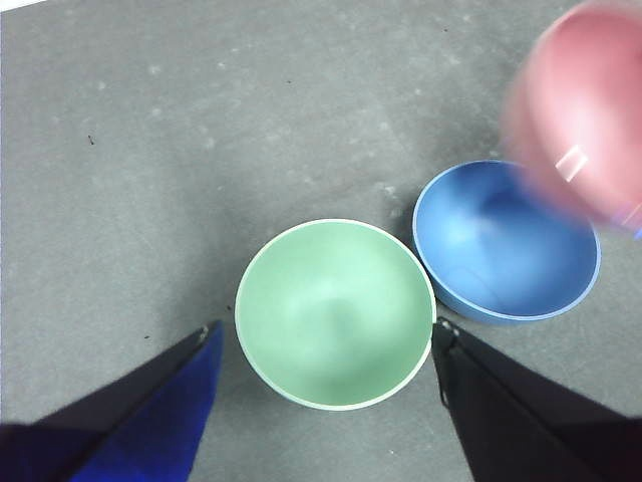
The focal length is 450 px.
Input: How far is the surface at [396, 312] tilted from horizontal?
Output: approx. 57 deg
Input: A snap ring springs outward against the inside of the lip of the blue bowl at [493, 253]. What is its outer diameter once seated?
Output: approx. 14 centimetres
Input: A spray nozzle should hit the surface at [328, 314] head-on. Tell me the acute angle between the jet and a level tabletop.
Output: approx. 83 deg
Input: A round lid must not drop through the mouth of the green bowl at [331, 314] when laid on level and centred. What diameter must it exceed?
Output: approx. 14 centimetres
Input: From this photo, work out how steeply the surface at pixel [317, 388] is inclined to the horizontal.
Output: approx. 58 deg
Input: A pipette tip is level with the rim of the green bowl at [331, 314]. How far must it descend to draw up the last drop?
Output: approx. 7 centimetres
